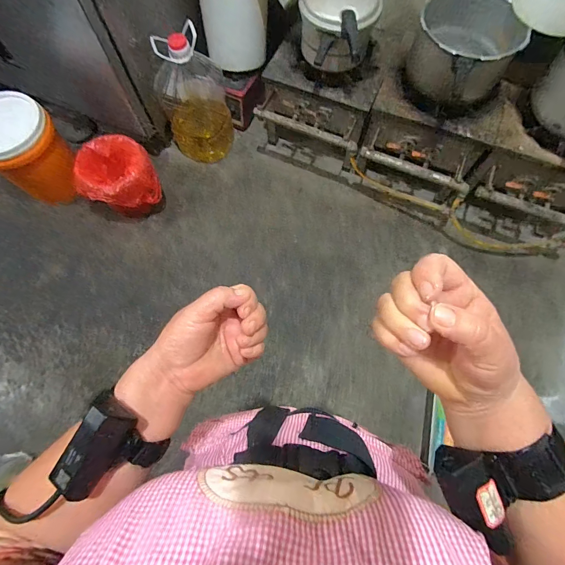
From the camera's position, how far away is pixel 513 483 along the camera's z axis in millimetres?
241

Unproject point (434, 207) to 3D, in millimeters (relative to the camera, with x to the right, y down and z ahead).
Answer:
(686, -341, 1498)

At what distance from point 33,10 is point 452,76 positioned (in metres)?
1.66

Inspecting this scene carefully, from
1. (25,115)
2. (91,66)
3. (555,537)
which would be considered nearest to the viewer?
(555,537)

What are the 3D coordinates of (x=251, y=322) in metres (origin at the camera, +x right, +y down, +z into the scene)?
(-0.028, 0.035, 0.294)

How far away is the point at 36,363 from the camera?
1.34m

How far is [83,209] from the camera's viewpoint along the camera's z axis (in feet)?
4.70

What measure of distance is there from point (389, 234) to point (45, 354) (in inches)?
61.45

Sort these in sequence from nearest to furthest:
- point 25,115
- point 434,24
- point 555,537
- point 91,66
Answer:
point 555,537 → point 434,24 → point 25,115 → point 91,66

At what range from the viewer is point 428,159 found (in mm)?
1280

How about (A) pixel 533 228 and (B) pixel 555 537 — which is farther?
(A) pixel 533 228

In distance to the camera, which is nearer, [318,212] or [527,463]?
[527,463]

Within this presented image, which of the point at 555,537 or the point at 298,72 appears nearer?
the point at 555,537

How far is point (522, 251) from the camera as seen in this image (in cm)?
137.9

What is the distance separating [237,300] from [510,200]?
1.35 meters

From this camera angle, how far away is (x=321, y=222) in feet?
5.04

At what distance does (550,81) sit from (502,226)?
1.976ft

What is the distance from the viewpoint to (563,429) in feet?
4.09

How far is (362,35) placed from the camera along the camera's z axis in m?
1.14

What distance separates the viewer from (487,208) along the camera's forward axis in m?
1.50

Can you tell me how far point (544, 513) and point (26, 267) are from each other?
69.41 inches

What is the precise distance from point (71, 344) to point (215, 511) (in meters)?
1.45

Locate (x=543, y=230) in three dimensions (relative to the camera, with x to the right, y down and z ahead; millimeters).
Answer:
(1151, -230, 1461)
